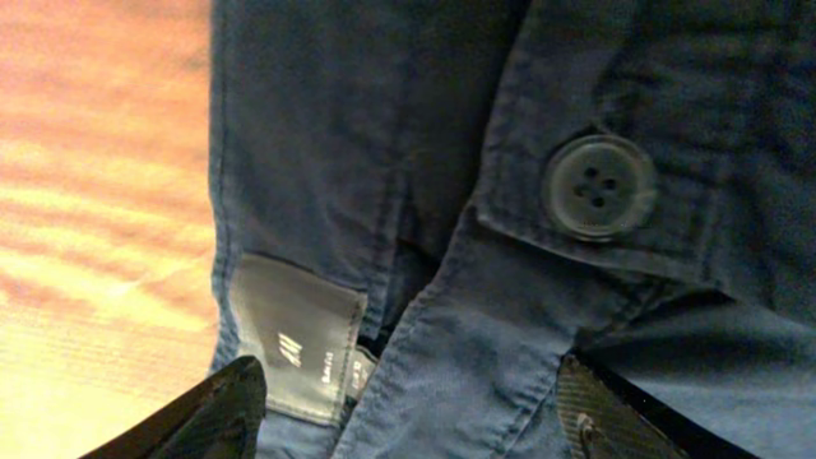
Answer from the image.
Query: Would shoving the round dark plastic button seen at <599, 191> leftward bring it closer to the middle of the picture?
Result: yes
Query: With sorted(objs, key=lambda o: -o.x), would the round dark plastic button seen at <599, 191> appear before or after a detection at the image's centre column?
Result: before
